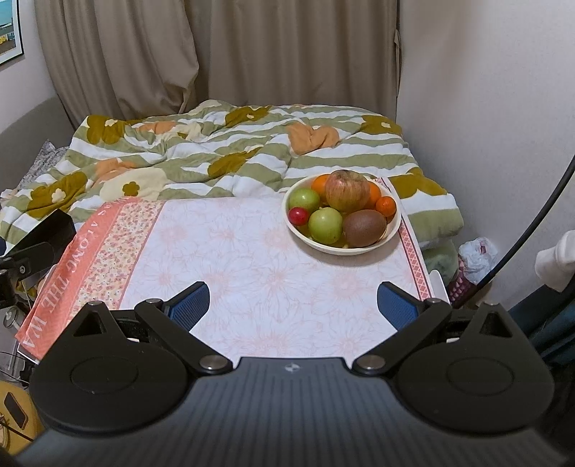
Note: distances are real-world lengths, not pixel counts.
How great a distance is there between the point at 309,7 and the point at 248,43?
0.390 meters

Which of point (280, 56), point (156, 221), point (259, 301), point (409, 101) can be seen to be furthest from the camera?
point (280, 56)

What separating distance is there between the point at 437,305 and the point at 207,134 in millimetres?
1250

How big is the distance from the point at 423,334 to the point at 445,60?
1.133 m

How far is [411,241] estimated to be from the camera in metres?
0.407

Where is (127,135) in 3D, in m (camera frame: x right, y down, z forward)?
(-0.752, -0.391, 1.022)

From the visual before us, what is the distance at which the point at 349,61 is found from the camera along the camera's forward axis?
1315 millimetres

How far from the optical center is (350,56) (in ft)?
4.230

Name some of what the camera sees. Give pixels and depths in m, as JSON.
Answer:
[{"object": "pale floral cloth", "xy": [234, 266], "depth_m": 0.399}, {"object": "bag", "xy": [476, 257], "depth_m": 0.693}, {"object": "green striped quilt", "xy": [216, 162], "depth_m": 0.928}, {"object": "large red apple", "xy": [347, 190], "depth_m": 0.383}, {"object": "small red fruit", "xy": [298, 216], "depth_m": 0.409}, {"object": "brown kiwi", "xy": [364, 228], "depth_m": 0.366}]

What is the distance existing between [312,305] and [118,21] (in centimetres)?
164.2

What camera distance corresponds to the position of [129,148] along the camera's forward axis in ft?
3.288

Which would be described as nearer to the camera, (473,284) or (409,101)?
(473,284)

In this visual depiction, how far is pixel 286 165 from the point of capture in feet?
3.078

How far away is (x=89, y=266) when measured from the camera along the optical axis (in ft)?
1.297

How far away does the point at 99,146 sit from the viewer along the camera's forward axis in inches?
39.13

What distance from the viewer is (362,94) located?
4.754ft

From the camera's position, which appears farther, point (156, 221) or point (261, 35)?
point (261, 35)

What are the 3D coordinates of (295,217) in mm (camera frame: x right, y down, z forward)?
(7, -6, 409)
